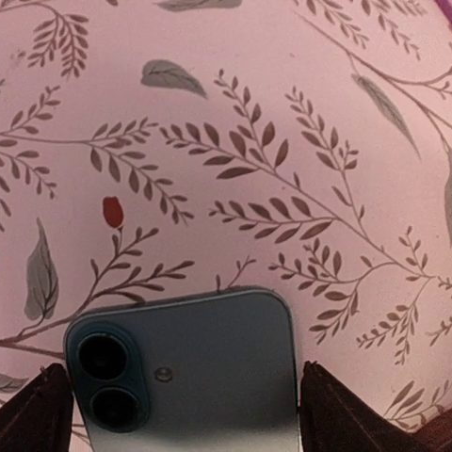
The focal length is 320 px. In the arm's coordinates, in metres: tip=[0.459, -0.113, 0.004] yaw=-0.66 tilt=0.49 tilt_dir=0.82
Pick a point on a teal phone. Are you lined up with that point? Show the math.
Teal phone: at (194, 372)
Spot straight below the gripper: (185, 382)
Gap right in the image ≈ 0.004 m
Gap up in the image ≈ 0.003 m
Image right, in the arm's axes = (cos(yaw), sin(yaw)) = (cos(-0.66), sin(-0.66)) = (0.790, -0.613)
Image up, in the arm's axes = (-sin(yaw), cos(yaw)) = (0.613, 0.790)
Move = gap right · image right + gap up · image up = 0.004 · (0.790, -0.613) + 0.003 · (0.613, 0.790) = (0.005, 0.000) m
New position = tip + move = (0.459, -0.113) + (0.005, 0.000) = (0.464, -0.113) m
Length of the move = √(0.005² + 0.000²) = 0.005 m
Lined up (within 0.02 m)? 0.005 < 0.02, so yes
